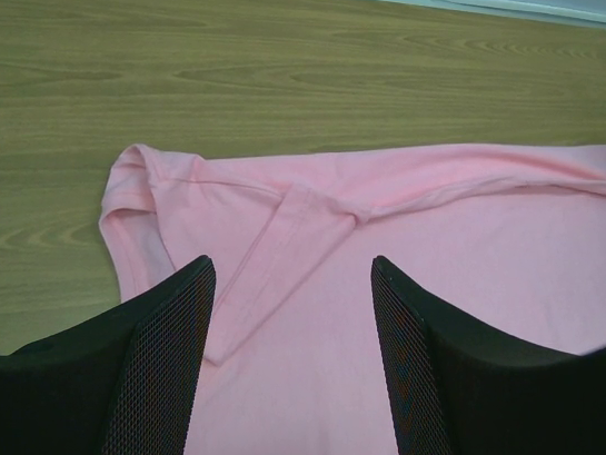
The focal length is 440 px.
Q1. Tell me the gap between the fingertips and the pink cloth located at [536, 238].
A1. Approx. 40.8cm

